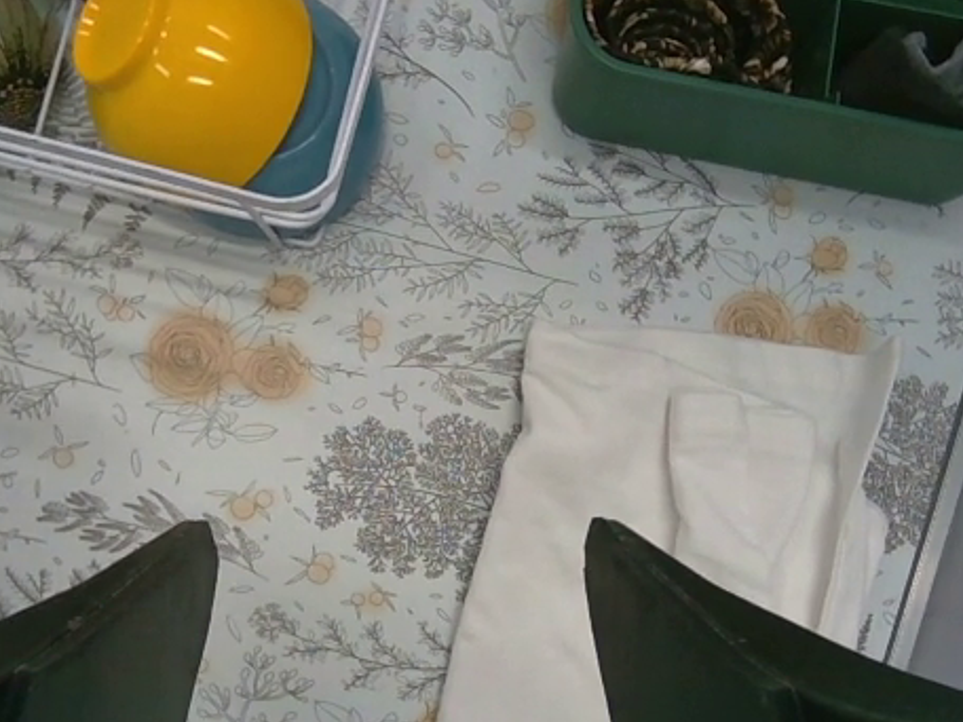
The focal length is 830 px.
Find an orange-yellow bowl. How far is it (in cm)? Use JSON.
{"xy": [191, 47], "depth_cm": 32.4}
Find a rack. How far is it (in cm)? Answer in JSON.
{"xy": [60, 148], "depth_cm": 32.3}
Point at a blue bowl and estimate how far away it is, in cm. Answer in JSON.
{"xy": [300, 163], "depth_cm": 35.9}
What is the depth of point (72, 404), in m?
0.40
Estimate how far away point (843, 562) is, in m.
0.38
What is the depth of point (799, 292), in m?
0.42
